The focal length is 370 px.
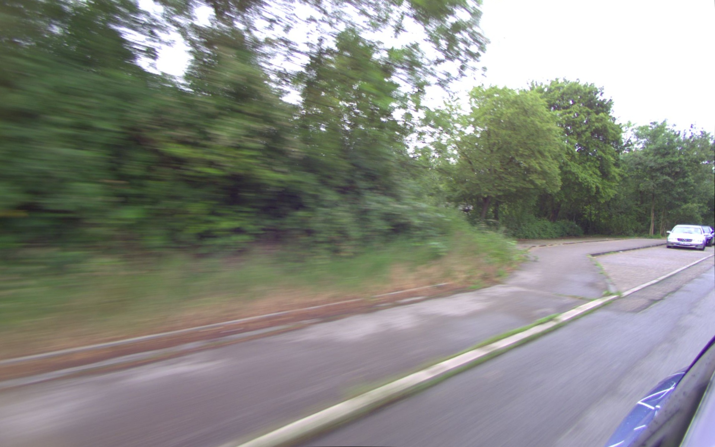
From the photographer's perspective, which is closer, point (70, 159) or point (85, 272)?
point (70, 159)

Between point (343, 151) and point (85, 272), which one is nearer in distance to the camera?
point (85, 272)

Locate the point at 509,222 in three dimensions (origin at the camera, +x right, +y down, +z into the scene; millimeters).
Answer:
(13225, 294, 31242)

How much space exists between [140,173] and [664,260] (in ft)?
58.7

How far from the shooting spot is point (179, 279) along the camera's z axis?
17.0ft

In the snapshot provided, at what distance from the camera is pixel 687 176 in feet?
119

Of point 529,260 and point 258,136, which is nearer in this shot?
point 258,136

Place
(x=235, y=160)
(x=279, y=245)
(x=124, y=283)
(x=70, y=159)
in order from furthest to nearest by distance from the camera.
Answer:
(x=279, y=245), (x=235, y=160), (x=124, y=283), (x=70, y=159)

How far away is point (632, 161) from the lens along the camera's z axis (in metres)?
41.0

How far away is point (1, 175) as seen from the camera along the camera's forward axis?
437 cm

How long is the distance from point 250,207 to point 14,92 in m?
3.19

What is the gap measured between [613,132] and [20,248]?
1593 inches

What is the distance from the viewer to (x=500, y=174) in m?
27.3

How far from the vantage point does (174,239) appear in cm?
592

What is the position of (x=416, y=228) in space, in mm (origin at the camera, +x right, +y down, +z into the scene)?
(1646, 236, 9598)

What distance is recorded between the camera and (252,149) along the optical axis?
19.6 ft

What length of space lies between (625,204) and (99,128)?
163 feet

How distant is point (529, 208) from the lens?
35285 mm

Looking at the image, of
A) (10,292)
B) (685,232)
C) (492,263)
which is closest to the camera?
(10,292)

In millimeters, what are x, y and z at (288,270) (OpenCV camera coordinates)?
(-1116, 855, 6372)

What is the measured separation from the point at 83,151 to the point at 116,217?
0.96m

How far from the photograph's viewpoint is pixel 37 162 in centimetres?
427

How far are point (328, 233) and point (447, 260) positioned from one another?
2740 millimetres
